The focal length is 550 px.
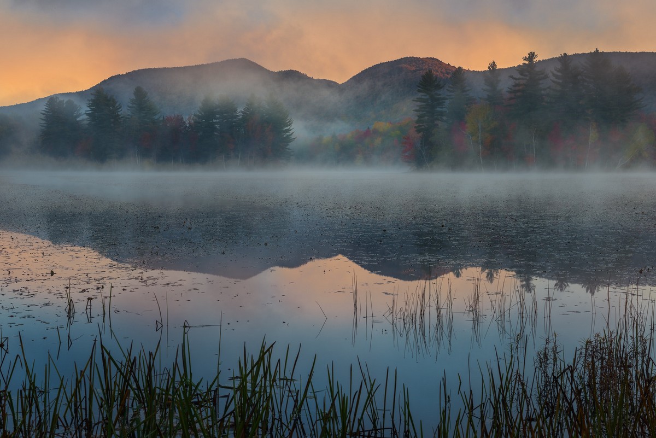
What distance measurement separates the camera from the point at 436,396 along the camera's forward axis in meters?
5.73

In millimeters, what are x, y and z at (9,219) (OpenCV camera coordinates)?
(-12223, 21, 21031)

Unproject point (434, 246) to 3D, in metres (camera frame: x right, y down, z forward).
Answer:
(2.93, 0.76, 15.00)

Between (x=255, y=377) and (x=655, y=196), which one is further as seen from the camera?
(x=655, y=196)

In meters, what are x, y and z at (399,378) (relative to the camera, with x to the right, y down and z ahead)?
(0.80, 1.77, 6.10)

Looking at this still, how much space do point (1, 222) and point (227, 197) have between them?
1485cm

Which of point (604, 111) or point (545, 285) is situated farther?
point (604, 111)

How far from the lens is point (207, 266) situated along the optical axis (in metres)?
12.3

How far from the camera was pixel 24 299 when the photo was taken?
30.0 ft

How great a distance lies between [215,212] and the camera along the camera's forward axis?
24.2 metres

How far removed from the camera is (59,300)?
9109 millimetres

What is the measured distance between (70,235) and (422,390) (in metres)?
14.2

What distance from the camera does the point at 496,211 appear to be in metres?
23.8

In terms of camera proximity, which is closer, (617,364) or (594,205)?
(617,364)

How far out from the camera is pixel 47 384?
487 cm

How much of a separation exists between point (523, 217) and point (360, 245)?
928 cm

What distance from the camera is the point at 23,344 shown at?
22.6ft

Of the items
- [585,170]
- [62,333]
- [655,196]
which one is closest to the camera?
[62,333]

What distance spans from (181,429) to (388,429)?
1795 mm

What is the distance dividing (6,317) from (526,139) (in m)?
76.6

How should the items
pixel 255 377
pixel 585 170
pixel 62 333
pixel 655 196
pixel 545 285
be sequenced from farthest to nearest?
pixel 585 170
pixel 655 196
pixel 545 285
pixel 62 333
pixel 255 377

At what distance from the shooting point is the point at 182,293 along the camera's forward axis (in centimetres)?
973

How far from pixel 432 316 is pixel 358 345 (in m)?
1.82
